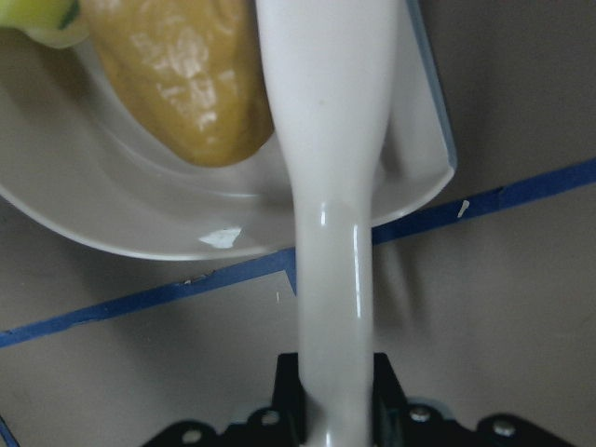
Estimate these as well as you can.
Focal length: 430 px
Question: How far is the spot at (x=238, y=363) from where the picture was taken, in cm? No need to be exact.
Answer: 24 cm.

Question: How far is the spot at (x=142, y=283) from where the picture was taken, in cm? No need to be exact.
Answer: 23 cm.

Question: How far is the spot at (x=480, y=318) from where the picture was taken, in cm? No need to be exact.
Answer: 20 cm.

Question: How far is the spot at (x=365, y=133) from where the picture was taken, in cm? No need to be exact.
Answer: 12 cm.

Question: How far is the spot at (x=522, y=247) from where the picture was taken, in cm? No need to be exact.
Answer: 19 cm.

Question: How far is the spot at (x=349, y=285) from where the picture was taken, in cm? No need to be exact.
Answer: 12 cm.

